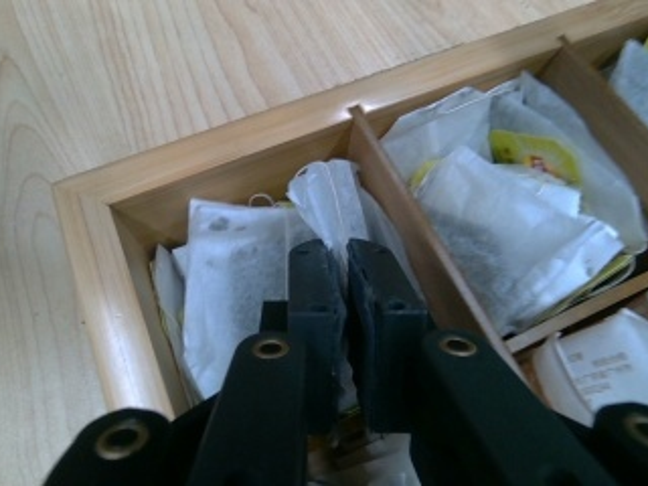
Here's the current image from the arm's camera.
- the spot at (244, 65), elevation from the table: 0 cm
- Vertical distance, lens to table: 17 cm
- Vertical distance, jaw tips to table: 6 cm
